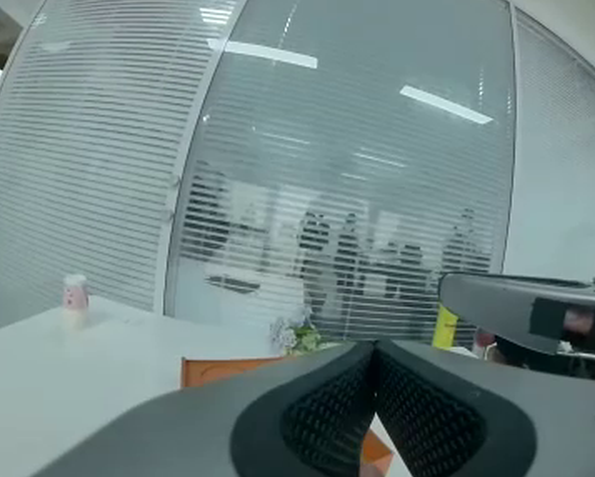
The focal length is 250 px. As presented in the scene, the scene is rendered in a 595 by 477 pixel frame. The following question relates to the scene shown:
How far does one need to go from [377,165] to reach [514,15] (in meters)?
1.11

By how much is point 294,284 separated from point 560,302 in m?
0.67

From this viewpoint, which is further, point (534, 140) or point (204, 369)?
point (534, 140)

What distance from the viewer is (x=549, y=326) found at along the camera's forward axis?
7.7 cm

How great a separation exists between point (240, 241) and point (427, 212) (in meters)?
0.56

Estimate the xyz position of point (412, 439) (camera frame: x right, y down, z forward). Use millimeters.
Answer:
(35, 70, 68)

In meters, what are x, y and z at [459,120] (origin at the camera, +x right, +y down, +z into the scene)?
(0.532, -0.407, 0.681)

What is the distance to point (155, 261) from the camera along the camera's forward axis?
27.88 inches

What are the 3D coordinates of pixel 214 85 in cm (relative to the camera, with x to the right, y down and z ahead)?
(-26.7, -44.3, 69.0)

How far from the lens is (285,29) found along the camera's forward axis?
67.8 cm

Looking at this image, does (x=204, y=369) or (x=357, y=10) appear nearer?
(x=204, y=369)

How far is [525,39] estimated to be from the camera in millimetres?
648

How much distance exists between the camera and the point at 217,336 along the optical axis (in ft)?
2.17

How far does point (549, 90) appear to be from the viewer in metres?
0.66

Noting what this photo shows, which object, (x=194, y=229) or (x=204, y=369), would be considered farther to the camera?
(x=194, y=229)

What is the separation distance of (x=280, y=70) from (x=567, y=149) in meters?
1.26

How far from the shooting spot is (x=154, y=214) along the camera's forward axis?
70.4 centimetres

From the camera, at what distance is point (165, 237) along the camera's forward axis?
0.70 m

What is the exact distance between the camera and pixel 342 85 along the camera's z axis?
686mm

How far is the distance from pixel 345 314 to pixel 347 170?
42.3 cm

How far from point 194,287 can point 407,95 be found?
2.866 feet
